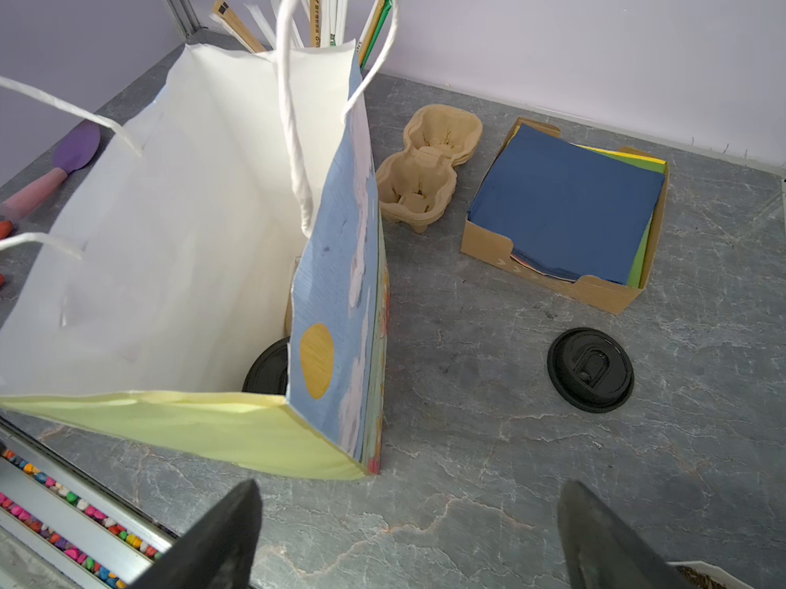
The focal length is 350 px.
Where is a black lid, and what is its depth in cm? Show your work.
Pixel: (588, 359)
Endpoints: (562, 396), (618, 344)
Size in the image = √((618 - 562)² + (396 - 344)²) = 76 px
Actual size ≈ 8.3 cm
Distance from the camera = focal length × actual size / size in the image = 350 × 8.3 / 76 = 38.2 cm
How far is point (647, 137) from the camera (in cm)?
58.4
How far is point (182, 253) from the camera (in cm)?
22.1
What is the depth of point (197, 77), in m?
0.224
